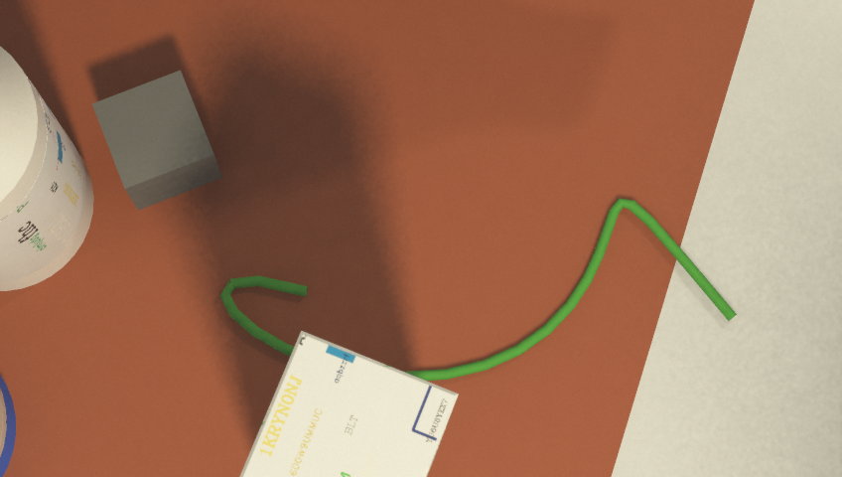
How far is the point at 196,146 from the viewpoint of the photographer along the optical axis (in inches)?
21.55

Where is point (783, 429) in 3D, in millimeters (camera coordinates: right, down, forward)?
(122, 64, 564)

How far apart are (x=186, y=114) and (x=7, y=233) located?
0.08 metres

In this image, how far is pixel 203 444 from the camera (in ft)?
1.83

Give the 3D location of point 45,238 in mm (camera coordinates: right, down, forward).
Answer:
(-119, 0, 532)

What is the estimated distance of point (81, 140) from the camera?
57.9cm

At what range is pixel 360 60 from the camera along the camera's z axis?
58.7 cm

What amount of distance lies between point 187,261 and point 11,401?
75 millimetres

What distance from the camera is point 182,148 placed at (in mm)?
547

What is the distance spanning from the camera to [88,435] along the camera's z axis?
55.8 cm

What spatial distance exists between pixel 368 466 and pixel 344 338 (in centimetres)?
19.1

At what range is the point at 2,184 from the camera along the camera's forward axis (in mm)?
473

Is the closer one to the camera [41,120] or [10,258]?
[41,120]

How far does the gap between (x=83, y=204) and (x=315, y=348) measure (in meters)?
0.20

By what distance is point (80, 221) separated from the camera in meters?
0.56

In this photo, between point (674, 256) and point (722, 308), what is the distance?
2.4cm

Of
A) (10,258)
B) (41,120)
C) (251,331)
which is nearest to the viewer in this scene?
(41,120)

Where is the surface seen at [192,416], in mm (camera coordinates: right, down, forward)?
(-77, 60, 560)

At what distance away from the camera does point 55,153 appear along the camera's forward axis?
50.6cm

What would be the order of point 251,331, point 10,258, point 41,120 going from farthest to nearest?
point 251,331
point 10,258
point 41,120

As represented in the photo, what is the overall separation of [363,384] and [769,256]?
23.8cm

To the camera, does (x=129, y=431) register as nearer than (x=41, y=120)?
No

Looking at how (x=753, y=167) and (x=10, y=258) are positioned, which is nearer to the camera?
(x=10, y=258)
